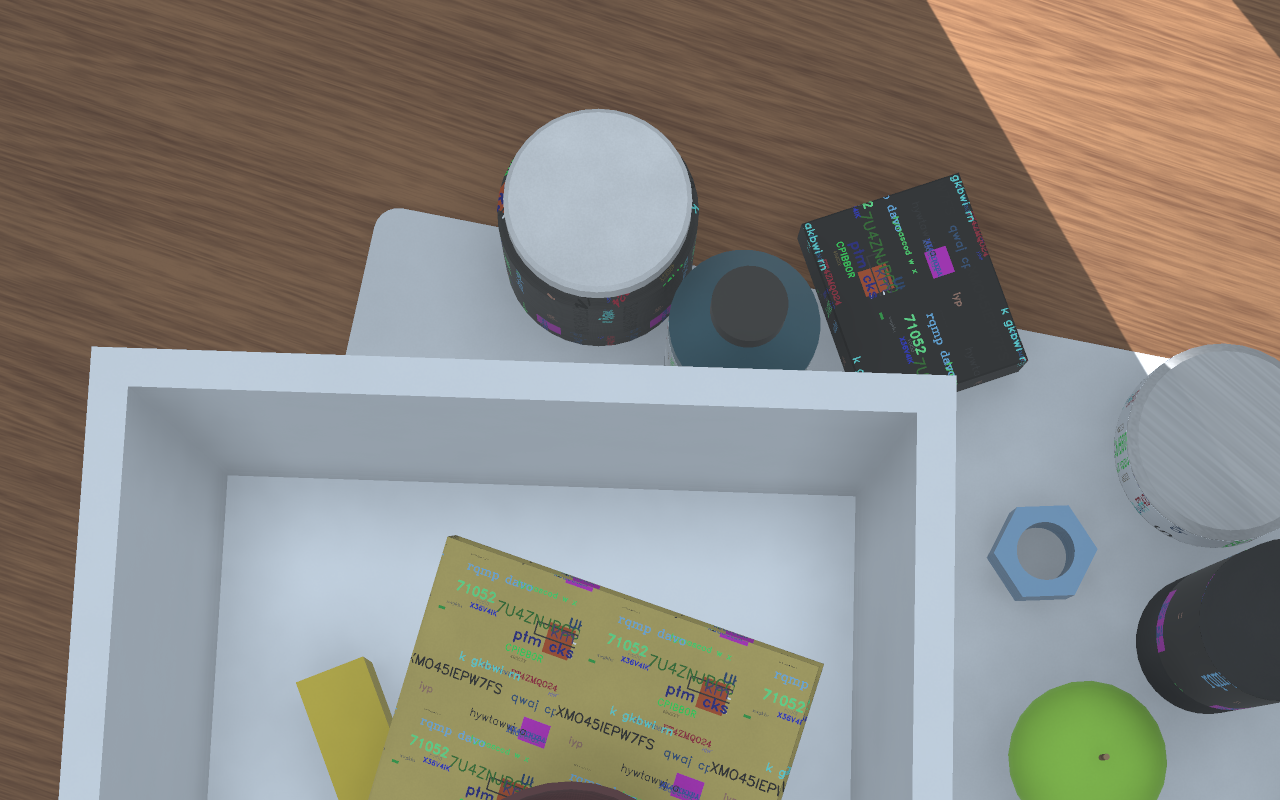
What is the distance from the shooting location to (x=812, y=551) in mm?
1042

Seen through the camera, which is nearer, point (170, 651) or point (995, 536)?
point (170, 651)

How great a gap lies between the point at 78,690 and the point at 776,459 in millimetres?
289

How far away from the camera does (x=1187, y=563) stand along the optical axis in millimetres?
1046

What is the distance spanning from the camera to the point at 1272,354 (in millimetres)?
1064

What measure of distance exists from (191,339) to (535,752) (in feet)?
0.831

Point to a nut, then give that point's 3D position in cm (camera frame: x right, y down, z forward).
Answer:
(1064,531), at (18.2, 5.6, 103.0)

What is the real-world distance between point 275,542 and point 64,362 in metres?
0.124

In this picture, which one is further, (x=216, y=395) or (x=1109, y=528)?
(x=1109, y=528)

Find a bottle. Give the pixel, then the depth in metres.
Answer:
(743, 315), 0.934 metres

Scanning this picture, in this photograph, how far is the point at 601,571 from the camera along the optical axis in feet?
3.412

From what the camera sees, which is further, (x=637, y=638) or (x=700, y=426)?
(x=637, y=638)

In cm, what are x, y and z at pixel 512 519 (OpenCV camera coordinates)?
(-5.5, 5.2, 104.3)

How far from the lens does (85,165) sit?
1073 millimetres

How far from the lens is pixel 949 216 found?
1.043m

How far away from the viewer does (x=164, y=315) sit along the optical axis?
3.484ft

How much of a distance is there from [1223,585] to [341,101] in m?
0.444

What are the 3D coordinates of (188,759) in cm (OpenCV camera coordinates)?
(-18.3, 14.5, 97.3)

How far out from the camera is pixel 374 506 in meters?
1.044
